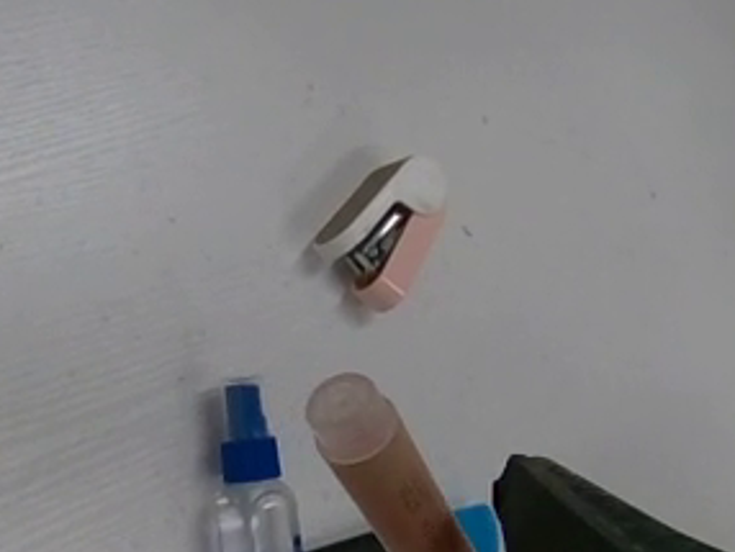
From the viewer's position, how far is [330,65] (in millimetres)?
459

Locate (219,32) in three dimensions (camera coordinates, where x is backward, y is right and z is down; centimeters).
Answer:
(-42.7, -6.3, -10.2)

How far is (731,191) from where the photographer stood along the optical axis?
2.043 feet

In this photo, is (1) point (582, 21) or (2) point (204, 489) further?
(1) point (582, 21)

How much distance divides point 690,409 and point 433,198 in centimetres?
22.0

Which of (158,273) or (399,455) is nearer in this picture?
(399,455)

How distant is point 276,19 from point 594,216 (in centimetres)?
20.5

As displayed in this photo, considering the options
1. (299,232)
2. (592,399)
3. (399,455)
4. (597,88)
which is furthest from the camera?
(597,88)

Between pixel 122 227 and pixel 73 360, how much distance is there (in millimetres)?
56

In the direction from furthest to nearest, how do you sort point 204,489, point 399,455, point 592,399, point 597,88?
1. point 597,88
2. point 592,399
3. point 204,489
4. point 399,455

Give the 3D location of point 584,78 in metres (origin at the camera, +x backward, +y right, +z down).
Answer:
(-0.561, 0.113, -0.103)

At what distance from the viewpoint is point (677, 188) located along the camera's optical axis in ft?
1.946

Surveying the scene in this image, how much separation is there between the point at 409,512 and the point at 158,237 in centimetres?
27.4

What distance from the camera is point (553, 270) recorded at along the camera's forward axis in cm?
52.3

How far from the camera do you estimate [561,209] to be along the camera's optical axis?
0.534 meters

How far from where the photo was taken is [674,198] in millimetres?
590

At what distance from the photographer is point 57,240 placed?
368mm

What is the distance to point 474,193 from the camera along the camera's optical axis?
0.499 m

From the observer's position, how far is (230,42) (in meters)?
0.429

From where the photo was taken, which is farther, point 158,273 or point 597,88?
point 597,88

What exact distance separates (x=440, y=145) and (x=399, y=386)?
11.9cm

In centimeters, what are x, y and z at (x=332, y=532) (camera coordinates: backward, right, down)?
(-41.9, -1.5, 10.9)

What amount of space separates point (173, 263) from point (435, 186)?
123 millimetres
